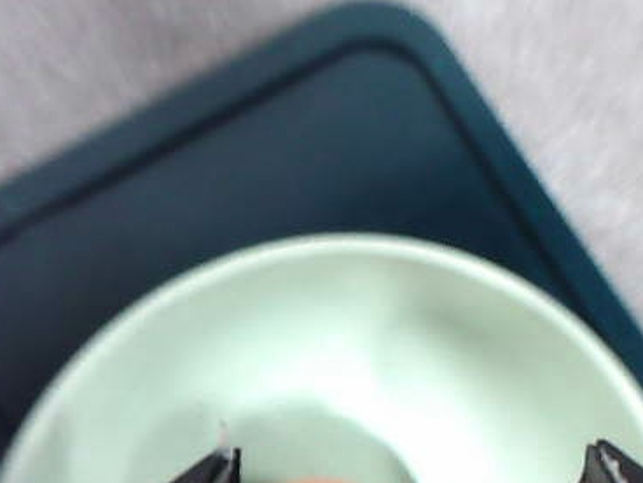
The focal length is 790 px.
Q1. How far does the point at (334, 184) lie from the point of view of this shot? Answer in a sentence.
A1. The distance between the lens and the point at (334, 184) is 0.228 m.

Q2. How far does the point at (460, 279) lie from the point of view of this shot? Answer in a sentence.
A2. The distance between the lens and the point at (460, 279) is 0.162 m.

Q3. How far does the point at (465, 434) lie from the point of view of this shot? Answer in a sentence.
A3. The distance between the lens and the point at (465, 434) is 0.194 m.

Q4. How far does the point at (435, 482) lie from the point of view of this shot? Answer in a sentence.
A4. The distance between the lens and the point at (435, 482) is 0.199 m.

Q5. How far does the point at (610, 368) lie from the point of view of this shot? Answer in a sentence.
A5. The distance between the lens and the point at (610, 368) is 0.156 m.

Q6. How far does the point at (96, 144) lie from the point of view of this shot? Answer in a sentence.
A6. The distance between the lens and the point at (96, 144) is 0.230 m.

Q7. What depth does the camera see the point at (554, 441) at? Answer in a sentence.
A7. The depth of the point at (554, 441) is 0.175 m.

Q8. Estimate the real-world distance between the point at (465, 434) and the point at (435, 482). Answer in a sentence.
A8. The distance of the point at (465, 434) from the point at (435, 482) is about 0.016 m.

